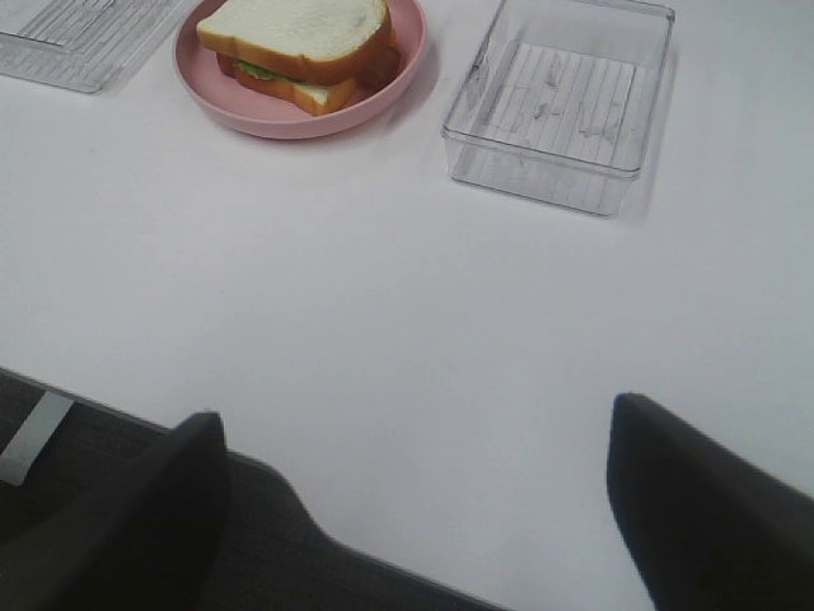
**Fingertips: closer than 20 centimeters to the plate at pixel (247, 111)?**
no

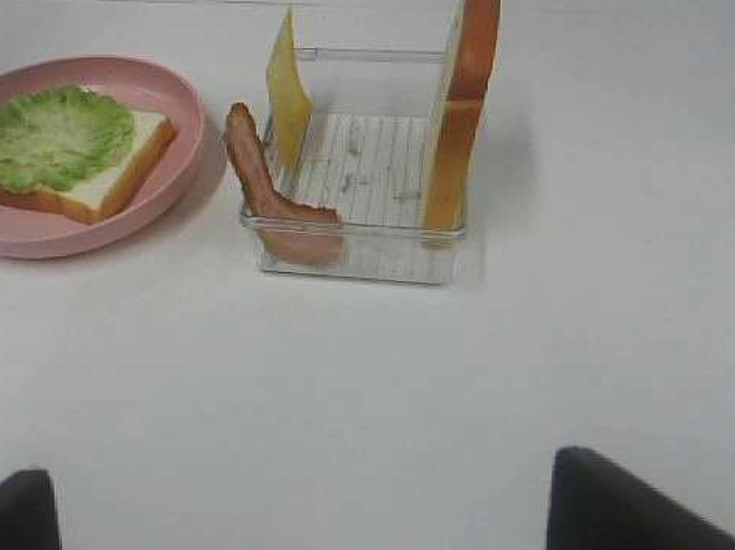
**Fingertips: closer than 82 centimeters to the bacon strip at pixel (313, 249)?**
yes

